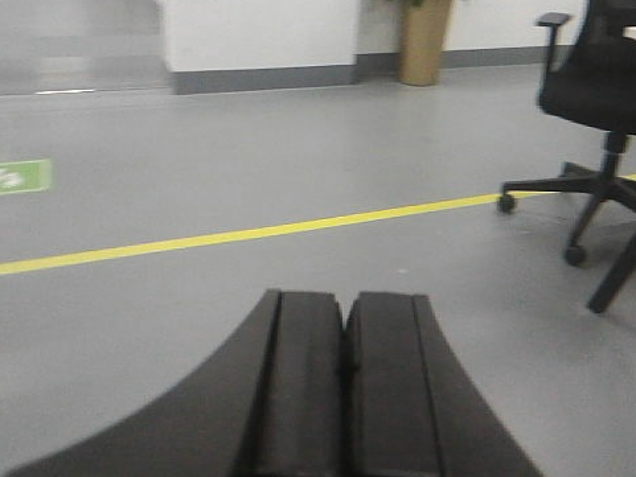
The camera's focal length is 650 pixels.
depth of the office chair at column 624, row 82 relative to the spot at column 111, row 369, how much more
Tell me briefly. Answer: About 0.50 m.
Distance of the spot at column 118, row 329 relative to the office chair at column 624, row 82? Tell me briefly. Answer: The distance is about 1.57 m.
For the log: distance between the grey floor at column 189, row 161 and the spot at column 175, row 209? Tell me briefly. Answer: They're about 0.40 m apart.
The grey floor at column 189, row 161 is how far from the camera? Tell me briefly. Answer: Maybe 2.45 m.
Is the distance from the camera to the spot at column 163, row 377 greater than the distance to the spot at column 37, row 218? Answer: No
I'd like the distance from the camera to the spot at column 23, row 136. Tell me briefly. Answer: I'd estimate 2.57 m.
